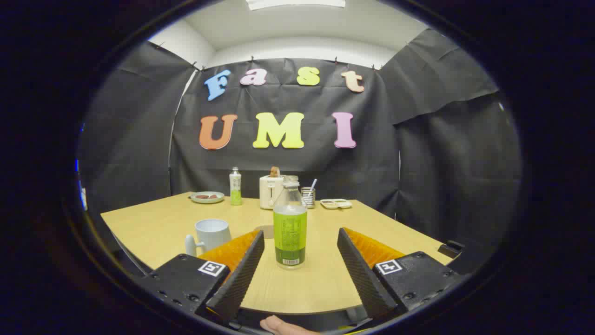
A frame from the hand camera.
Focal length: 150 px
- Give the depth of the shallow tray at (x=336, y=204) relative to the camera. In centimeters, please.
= 74.0
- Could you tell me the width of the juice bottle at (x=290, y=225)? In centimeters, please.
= 5.8
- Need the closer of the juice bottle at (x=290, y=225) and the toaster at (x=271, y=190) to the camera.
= juice bottle
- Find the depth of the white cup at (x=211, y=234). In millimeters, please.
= 227
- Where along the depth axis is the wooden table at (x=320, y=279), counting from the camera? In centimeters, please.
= 20.1
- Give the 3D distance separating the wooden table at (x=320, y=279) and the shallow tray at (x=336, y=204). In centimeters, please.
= 55.8
